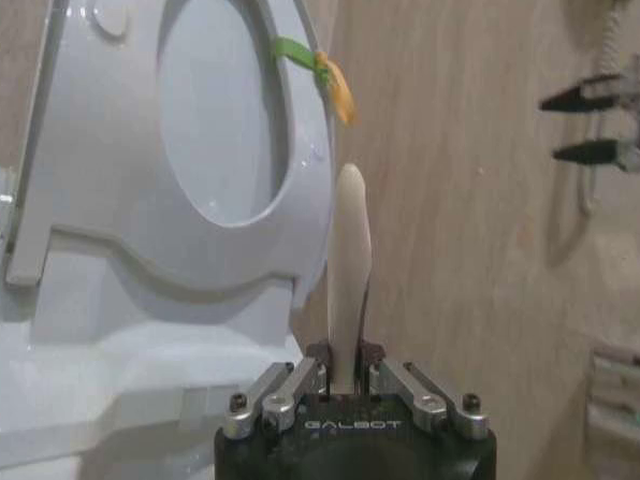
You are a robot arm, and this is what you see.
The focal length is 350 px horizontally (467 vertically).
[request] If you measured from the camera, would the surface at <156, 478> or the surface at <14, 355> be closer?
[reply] the surface at <14, 355>
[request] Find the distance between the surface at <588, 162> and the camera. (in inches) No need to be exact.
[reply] 16 inches
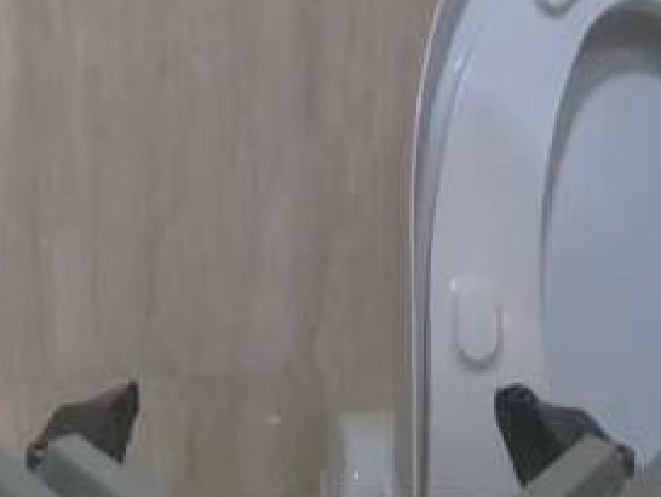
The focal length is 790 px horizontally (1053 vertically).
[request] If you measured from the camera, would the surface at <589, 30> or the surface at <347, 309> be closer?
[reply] the surface at <589, 30>
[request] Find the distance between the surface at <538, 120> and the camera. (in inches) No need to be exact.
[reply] 23 inches
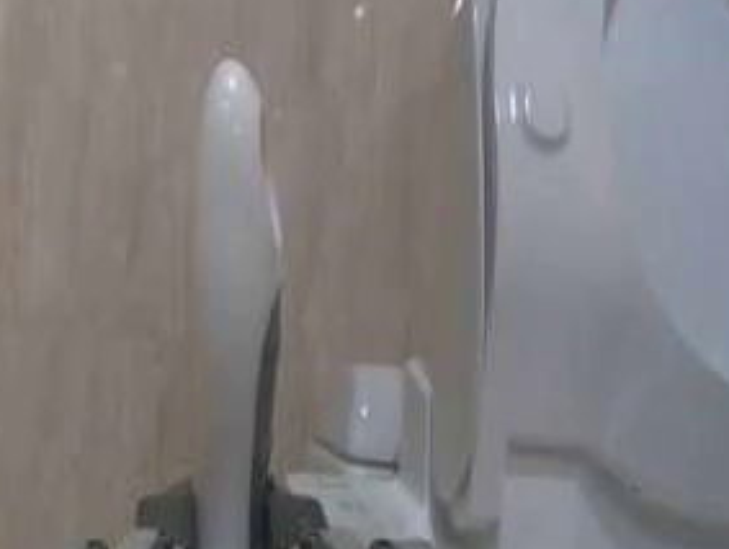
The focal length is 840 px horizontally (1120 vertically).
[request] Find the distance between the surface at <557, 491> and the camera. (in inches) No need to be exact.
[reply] 23 inches
